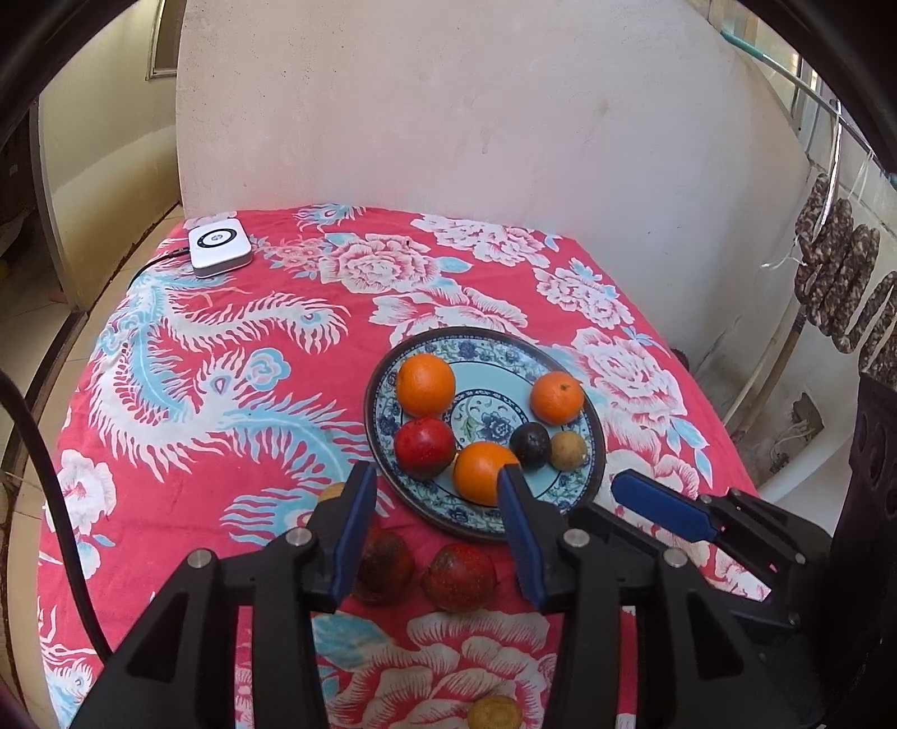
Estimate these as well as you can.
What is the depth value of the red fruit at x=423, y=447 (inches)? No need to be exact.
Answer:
6 in
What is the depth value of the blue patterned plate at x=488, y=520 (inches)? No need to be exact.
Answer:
6 in
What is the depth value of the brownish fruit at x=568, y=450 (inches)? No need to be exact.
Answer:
7 in
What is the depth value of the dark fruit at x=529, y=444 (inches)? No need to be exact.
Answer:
7 in
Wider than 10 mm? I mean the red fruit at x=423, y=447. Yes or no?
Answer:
Yes
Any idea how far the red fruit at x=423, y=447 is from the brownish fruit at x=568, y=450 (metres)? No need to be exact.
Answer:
0.08 m
